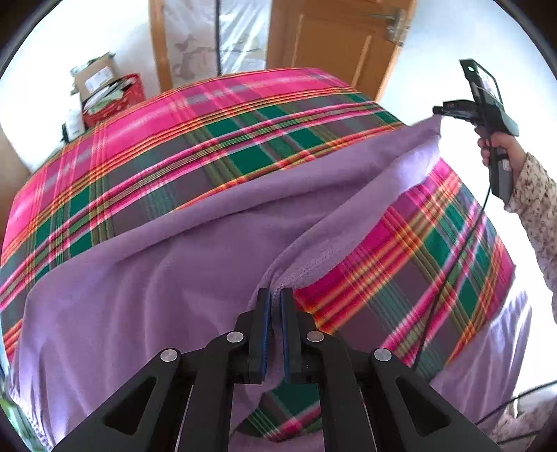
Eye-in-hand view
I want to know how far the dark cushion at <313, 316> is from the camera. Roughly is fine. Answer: I can't find the dark cushion in this picture.
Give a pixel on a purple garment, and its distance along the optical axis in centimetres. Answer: <195, 250>, 16 cm
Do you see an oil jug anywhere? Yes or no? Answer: no
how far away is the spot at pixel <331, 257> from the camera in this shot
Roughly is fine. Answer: about 14 cm
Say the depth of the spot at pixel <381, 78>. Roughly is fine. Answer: about 65 cm
